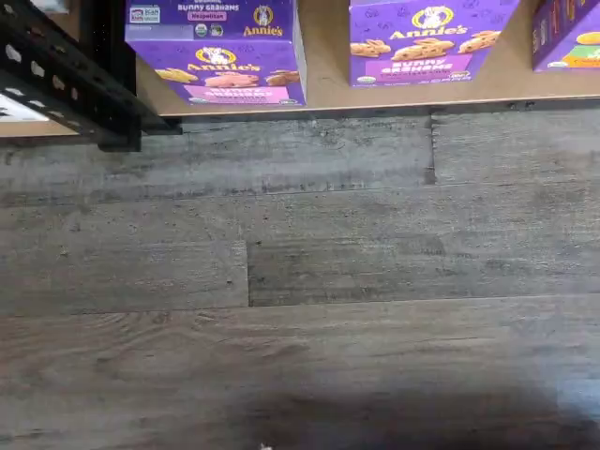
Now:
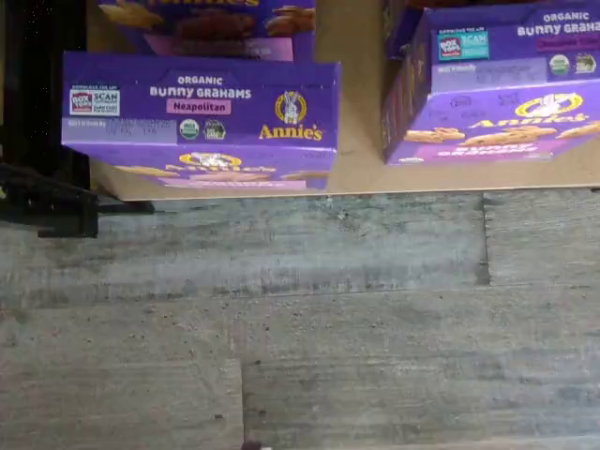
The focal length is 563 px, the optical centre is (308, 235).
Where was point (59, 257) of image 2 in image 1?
[112, 166]
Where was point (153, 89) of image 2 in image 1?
[179, 6]
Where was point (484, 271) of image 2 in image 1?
[430, 174]
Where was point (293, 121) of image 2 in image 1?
[265, 24]
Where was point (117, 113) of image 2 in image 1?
[158, 21]
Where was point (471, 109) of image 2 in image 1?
[381, 20]
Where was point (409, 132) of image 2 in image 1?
[351, 45]
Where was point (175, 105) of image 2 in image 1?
[193, 15]
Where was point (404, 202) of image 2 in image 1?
[371, 123]
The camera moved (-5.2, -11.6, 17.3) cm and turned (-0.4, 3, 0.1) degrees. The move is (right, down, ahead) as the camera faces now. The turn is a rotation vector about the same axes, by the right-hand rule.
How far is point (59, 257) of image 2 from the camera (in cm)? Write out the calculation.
Match in image 1: (112, 166)
Lens distortion: small
Corrected for the turn = (112, 166) rotated by (0.4, -3, -0.1) degrees = (78, 161)
Parallax in y = 161 − 257 = -96 px
Pixels from centre = 161 − 235 = -74 px
Depth = (focal length × move down − pixels from centre × move ahead) / parallax = (563 × (-11.6) − (-74) × 17.3) / (-96) = (-6530.8 − (-1280.2)) / (-96) = -5250.6 / (-96) = 54.7 cm
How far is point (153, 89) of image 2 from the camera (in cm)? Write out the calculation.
Match in image 1: (179, 6)
Lens distortion: small
Corrected for the turn = (179, 6) rotated by (0.4, -3, -0.1) degrees = (147, -1)
Parallax in y = -1 − 89 = -90 px
Pixels from centre = -1 − 235 = -236 px
Depth = (focal length × move down − pixels from centre × move ahead) / parallax = (563 × (-11.6) − (-236) × 17.3) / (-90) = (-6530.8 − (-4082.8)) / (-90) = -2448 / (-90) = 27.2 cm
